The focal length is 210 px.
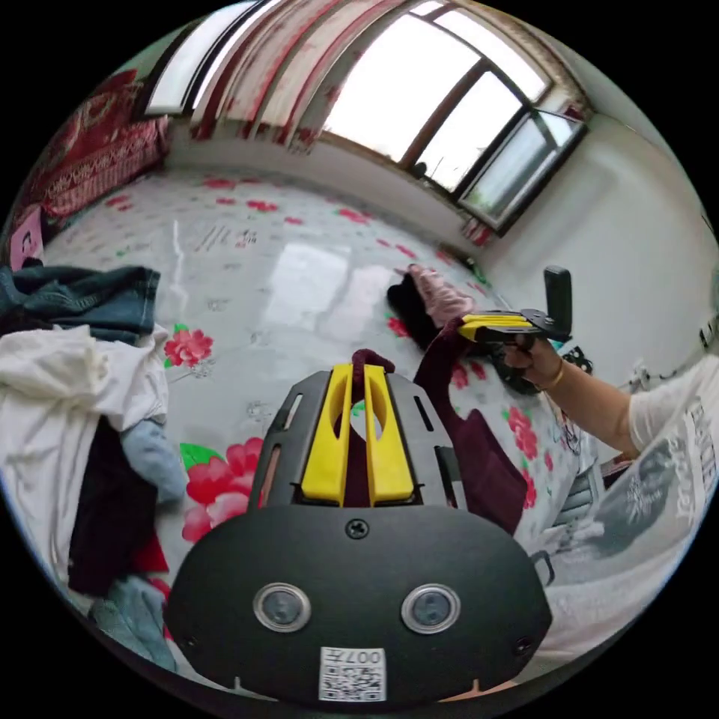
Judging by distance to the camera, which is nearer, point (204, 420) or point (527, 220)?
point (204, 420)

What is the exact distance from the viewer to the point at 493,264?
145.8 cm

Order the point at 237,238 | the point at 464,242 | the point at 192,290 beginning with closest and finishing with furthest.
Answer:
the point at 192,290 → the point at 237,238 → the point at 464,242

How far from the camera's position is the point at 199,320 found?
293mm

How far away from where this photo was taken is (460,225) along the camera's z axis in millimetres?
1413

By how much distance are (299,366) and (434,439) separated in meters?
0.292

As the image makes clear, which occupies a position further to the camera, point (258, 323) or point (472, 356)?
point (472, 356)

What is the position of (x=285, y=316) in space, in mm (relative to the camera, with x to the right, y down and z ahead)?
(-148, -97, 385)

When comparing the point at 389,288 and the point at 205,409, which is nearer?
the point at 205,409

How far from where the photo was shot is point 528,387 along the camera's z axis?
25.88 inches

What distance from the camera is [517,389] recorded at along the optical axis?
2.179 ft

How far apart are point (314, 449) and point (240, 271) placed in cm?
47.9

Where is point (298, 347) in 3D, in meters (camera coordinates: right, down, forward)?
(-0.112, -0.034, 0.358)

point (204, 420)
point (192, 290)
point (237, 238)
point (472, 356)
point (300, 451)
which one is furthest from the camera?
point (472, 356)

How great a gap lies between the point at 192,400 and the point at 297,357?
0.587 ft

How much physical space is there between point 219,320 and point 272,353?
11.8 cm

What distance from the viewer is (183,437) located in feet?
0.644

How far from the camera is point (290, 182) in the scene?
973mm

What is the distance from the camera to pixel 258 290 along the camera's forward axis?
1.285ft

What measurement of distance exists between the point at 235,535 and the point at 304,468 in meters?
0.033

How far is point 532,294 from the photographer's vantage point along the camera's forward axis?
46.04 inches

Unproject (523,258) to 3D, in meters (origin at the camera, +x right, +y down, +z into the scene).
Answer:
(1.236, -0.826, 1.205)

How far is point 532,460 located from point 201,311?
93.1cm
